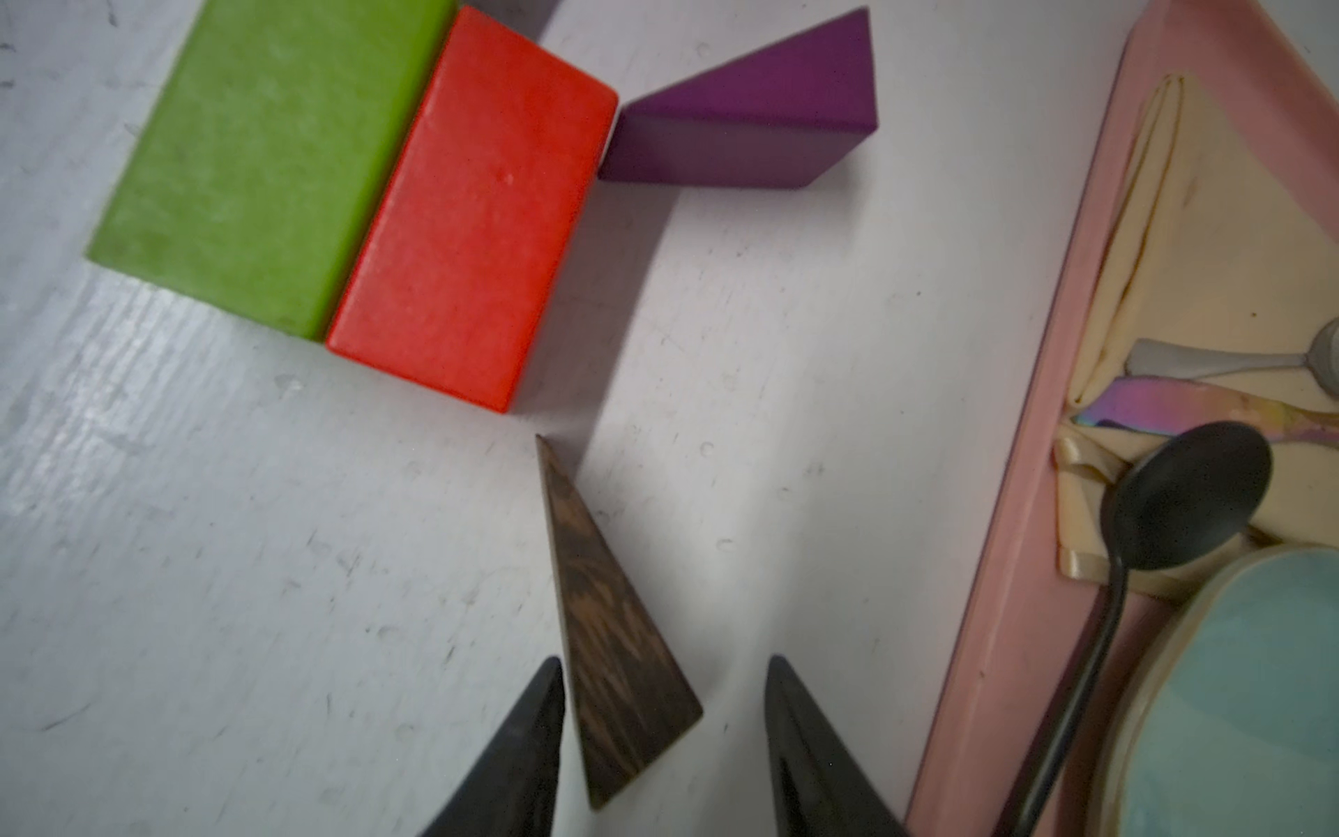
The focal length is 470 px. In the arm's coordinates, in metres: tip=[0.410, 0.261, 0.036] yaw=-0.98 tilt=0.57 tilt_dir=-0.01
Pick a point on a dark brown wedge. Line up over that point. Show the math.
Dark brown wedge: pixel (608, 636)
Spot straight below the gripper: (669, 681)
Gap right in the image ≈ -0.014 m
Gap up in the image ≈ 0.013 m
Image right, in the arm's axes = (cos(yaw), sin(yaw)) = (cos(-0.98), sin(-0.98)) = (0.557, -0.830)
Image up, in the arm's axes = (-sin(yaw), cos(yaw)) = (0.830, 0.557)
Move = gap right × image right + gap up × image up = -0.014 × (0.557, -0.830) + 0.013 × (0.830, 0.557) = (0.003, 0.019) m
Goal = tip + move = (0.410, 0.261) + (0.003, 0.019) = (0.413, 0.280) m
Length of the move = √(0.003² + 0.019²) = 0.019 m
Already lined up (within 0.02 m)? 0.019 < 0.02, so yes
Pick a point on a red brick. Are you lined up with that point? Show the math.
Red brick: pixel (472, 210)
Spot straight below the gripper: (669, 681)
Gap right in the image ≈ -0.038 m
Gap up in the image ≈ 0.082 m
Image right, in the arm's axes = (cos(yaw), sin(yaw)) = (cos(-0.98), sin(-0.98)) = (0.557, -0.830)
Image up, in the arm's axes = (-sin(yaw), cos(yaw)) = (0.830, 0.557)
Move = gap right × image right + gap up × image up = -0.038 × (0.557, -0.830) + 0.082 × (0.830, 0.557) = (0.047, 0.077) m
Goal = tip + move = (0.410, 0.261) + (0.047, 0.077) = (0.457, 0.338) m
Length of the move = √(0.047² + 0.077²) = 0.090 m
Lined up (within 0.02 m)? 0.090 ≥ 0.02, so no
